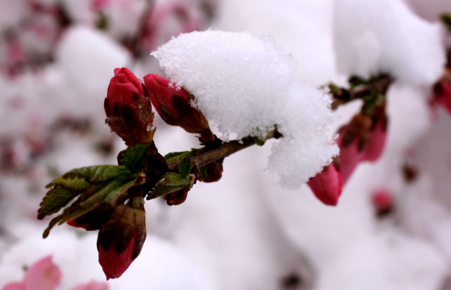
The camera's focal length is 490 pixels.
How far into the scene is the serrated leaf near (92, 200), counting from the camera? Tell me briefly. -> 3.1 in.
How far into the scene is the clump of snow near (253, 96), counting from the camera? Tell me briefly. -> 4.1 in.
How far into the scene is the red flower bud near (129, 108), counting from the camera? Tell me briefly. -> 3.5 in.
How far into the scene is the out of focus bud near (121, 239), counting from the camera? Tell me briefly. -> 3.4 in.
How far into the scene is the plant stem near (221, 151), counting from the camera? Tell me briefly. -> 3.9 in.
